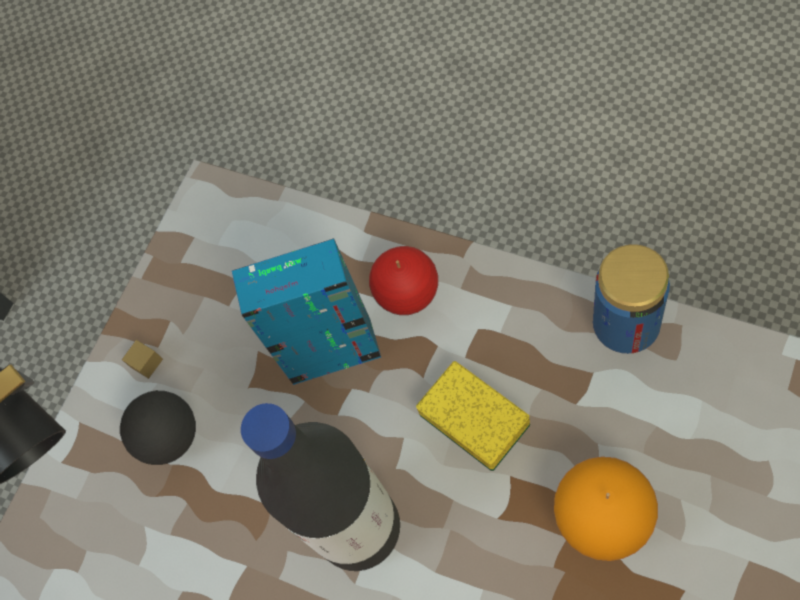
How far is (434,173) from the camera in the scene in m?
1.847

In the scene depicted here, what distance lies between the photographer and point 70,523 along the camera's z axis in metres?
0.919

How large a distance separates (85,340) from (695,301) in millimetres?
1064

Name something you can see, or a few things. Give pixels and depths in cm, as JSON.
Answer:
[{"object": "sponge", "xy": [473, 415], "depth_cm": 87.6}, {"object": "jar", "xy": [630, 298], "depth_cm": 81.0}]

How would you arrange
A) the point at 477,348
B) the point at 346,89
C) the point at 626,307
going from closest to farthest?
the point at 626,307 → the point at 477,348 → the point at 346,89

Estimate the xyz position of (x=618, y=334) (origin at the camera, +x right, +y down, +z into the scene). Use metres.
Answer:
(0.186, 0.029, 0.864)

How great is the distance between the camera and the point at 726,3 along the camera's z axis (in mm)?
1903

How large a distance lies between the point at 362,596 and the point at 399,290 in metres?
0.265

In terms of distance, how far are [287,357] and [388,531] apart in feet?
0.571

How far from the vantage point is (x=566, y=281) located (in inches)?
37.12

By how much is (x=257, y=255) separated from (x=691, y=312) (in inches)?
16.43

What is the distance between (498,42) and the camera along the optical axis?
1.943 m

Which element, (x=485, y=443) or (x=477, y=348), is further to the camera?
(x=477, y=348)

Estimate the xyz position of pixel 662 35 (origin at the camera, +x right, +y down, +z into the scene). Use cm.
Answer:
(49.1, -49.5, 189.5)

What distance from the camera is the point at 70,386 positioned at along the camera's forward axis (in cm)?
178.1

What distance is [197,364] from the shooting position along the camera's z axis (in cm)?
96.4

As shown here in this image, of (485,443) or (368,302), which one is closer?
(485,443)

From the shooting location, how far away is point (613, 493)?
78.3cm
